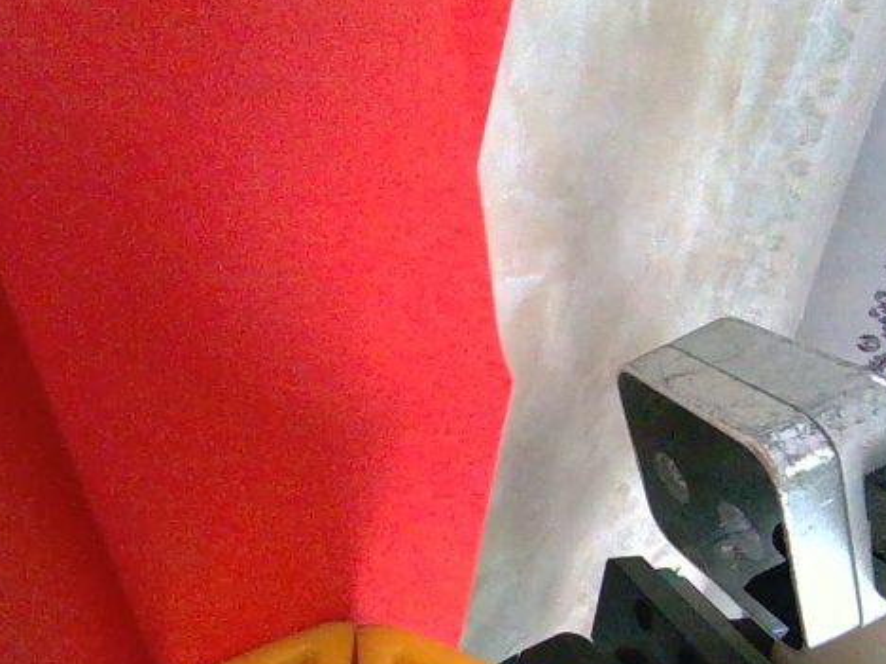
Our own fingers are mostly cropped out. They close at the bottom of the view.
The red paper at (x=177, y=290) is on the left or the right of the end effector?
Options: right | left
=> left
